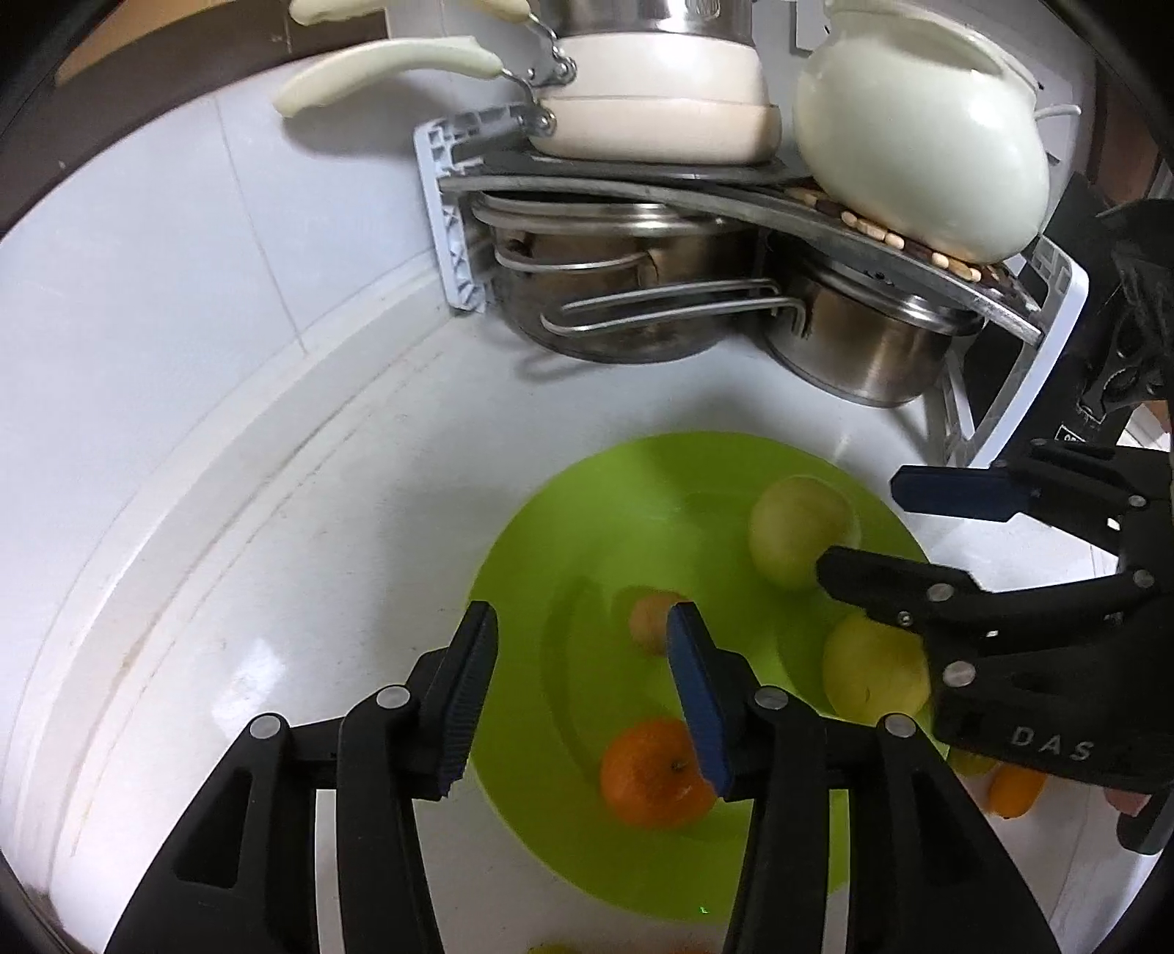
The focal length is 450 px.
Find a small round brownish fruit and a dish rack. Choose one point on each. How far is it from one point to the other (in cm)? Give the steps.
Small round brownish fruit: pixel (650, 610), depth: about 16.7 cm
Dish rack: pixel (454, 144), depth: about 22.8 cm
Difference across the image: about 30.5 cm
Depth difference = 22.8 - 16.7 = 6.1 cm
Total distance = sqrt(difference across the image^2 + depth difference^2) = sqrt(30.5^2 + 6.1^2) = 31.1 cm
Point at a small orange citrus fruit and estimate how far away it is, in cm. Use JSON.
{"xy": [650, 776], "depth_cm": 11.5}
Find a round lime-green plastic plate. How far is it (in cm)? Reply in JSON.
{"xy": [646, 514], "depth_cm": 21.0}
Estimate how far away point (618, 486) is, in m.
0.212
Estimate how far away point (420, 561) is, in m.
0.209
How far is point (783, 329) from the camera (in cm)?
27.0
